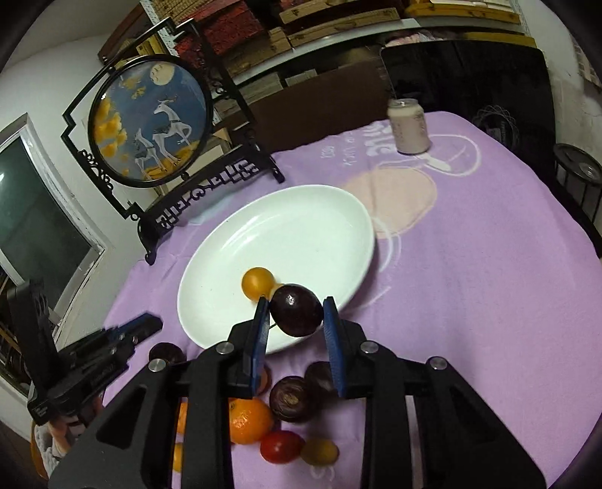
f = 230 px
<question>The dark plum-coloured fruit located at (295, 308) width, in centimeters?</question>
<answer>3.0 cm.</answer>
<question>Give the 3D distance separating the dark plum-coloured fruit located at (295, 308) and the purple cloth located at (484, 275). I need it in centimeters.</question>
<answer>17.3 cm.</answer>
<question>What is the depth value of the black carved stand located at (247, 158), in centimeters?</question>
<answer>49.8 cm.</answer>
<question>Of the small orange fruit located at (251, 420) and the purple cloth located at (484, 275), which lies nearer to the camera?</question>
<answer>The small orange fruit.</answer>
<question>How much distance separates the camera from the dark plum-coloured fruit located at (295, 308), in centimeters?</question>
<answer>11.4 cm.</answer>
